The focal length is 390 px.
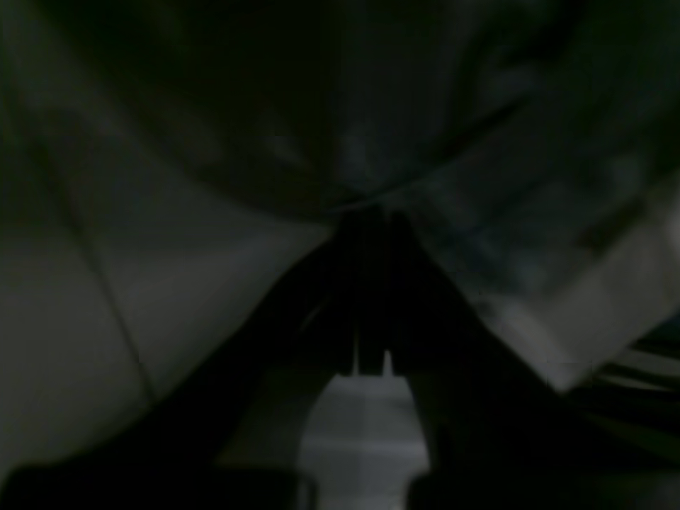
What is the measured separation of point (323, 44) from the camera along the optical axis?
0.114 m

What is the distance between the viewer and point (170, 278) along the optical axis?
10.1 centimetres

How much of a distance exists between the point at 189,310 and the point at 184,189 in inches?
1.23

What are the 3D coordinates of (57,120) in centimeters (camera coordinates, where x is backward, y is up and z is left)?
(-9.5, 3.1, 6.5)

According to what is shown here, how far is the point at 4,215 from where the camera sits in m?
0.092

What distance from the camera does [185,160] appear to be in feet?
0.339

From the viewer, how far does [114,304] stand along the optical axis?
98 millimetres

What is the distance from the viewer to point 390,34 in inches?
4.67

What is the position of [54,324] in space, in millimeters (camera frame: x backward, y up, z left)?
(-94, -16, 66)

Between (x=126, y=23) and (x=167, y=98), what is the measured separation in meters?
0.019

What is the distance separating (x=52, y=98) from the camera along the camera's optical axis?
95 millimetres

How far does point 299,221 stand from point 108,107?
0.053 metres

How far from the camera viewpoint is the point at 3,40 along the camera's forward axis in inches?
3.62

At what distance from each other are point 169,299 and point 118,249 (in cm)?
1.7

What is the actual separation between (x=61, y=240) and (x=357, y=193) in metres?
0.074

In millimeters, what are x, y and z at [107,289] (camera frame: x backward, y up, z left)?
(-97, -8, 56)

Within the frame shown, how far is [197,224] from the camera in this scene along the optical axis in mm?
104

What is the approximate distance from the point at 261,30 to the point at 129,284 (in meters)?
0.076
